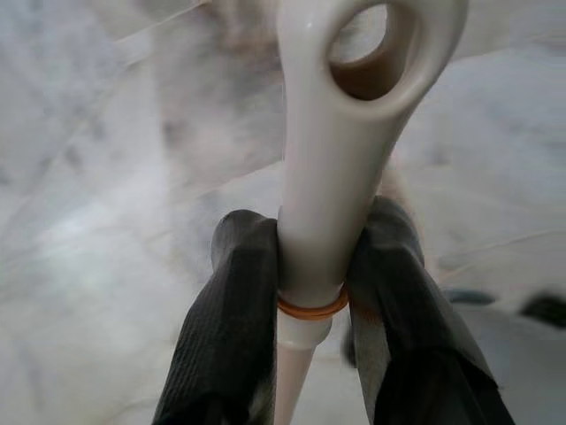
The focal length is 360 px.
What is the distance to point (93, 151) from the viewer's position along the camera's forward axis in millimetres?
675

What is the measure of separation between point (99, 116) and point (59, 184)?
15.2 centimetres

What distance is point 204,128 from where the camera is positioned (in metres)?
0.653

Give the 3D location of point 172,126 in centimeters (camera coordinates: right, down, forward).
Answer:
(-21.0, -15.7, 65.9)

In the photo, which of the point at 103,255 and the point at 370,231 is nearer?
the point at 370,231

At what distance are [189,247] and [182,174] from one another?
5.27 inches

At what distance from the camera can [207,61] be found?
2.134ft

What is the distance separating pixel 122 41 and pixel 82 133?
187 mm

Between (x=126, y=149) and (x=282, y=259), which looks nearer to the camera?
(x=282, y=259)

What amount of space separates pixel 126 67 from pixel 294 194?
71.1cm

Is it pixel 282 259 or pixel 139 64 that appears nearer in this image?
pixel 282 259

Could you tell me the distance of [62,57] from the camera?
0.674 metres

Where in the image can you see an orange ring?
(309,307)

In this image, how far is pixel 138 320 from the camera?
0.674 meters

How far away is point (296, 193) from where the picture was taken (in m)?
0.075

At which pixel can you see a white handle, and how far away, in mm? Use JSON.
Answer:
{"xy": [340, 133], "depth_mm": 62}

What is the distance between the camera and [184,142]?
657 mm

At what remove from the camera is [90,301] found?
0.685 metres

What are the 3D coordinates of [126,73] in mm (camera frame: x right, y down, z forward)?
(-296, -256, 664)
